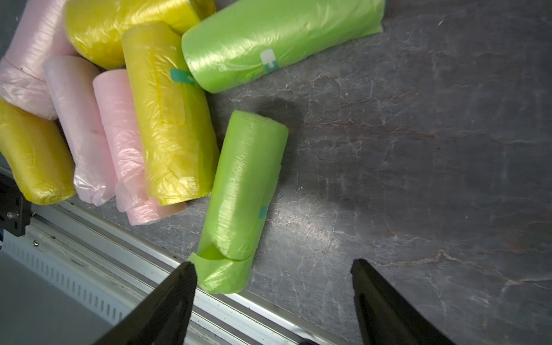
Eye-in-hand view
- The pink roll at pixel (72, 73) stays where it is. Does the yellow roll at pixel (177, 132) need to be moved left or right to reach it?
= left
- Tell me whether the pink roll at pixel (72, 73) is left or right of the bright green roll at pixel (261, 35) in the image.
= left
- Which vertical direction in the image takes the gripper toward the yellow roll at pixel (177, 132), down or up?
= up
